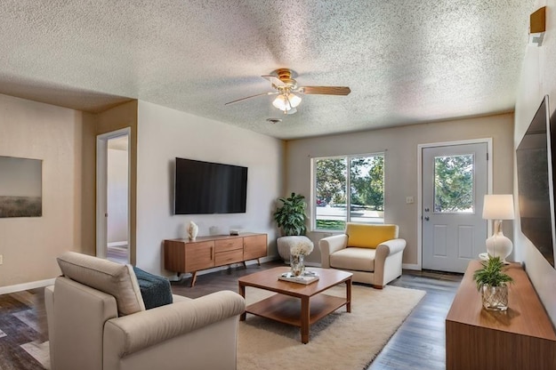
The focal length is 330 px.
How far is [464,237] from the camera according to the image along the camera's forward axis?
16.7ft

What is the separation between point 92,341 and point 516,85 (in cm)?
451

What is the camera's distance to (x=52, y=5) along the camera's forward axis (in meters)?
2.19

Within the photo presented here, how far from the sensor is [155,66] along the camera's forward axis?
3.17 meters

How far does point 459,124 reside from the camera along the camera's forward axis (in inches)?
205

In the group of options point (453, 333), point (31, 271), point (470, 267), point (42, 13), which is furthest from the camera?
point (31, 271)

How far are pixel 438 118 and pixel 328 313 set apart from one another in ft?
12.2

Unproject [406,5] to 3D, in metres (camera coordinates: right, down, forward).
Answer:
(0.84, -1.17, 2.17)

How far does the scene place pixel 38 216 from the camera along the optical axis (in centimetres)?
434

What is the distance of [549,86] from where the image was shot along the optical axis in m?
1.68

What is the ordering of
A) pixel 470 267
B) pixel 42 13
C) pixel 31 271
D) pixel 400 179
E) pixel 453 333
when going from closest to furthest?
pixel 453 333 → pixel 42 13 → pixel 470 267 → pixel 31 271 → pixel 400 179

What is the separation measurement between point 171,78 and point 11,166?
2.46 m

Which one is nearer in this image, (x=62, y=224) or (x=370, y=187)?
(x=62, y=224)

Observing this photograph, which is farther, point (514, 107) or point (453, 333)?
point (514, 107)

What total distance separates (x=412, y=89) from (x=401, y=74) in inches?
21.5

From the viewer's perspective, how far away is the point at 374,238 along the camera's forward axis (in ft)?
16.4

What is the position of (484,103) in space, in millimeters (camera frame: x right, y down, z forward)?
(2710, -1069, 4354)

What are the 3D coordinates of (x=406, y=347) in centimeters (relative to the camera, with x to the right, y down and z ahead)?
(102, 128, 260)

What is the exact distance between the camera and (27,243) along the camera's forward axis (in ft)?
13.9

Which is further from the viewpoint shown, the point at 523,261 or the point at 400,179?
the point at 400,179

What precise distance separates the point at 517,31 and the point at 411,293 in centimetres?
292

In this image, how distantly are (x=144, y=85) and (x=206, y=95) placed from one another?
0.71 metres

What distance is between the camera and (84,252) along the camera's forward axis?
4829 mm
